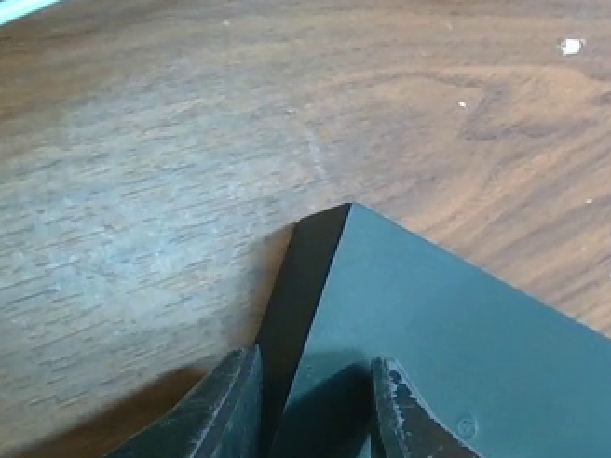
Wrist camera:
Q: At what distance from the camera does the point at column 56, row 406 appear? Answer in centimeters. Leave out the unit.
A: 14.5
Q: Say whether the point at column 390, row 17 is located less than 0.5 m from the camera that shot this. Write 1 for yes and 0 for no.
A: 1
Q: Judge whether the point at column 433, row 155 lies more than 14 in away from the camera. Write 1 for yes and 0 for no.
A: 0
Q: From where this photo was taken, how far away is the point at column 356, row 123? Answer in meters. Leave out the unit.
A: 0.187
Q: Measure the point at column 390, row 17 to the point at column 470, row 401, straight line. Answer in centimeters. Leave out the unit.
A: 10.4
